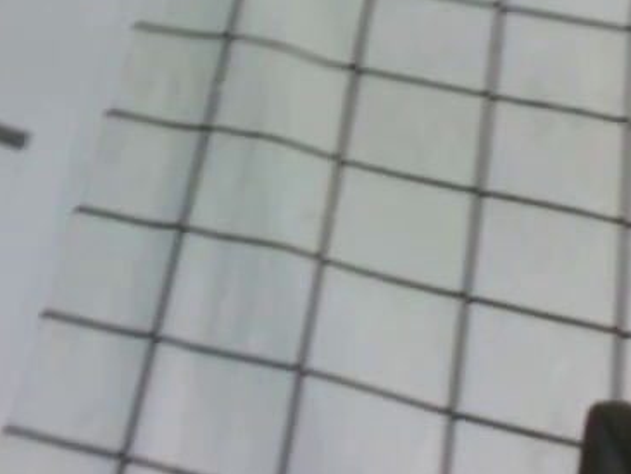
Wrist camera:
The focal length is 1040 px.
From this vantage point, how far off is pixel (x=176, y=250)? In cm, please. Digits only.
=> 35.2
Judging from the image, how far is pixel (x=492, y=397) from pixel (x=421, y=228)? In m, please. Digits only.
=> 0.061
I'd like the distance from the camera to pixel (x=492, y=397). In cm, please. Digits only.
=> 33.8
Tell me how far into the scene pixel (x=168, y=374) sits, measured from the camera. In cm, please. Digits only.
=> 33.5
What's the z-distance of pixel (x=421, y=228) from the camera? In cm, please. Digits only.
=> 36.0
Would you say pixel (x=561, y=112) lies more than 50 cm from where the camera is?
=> no
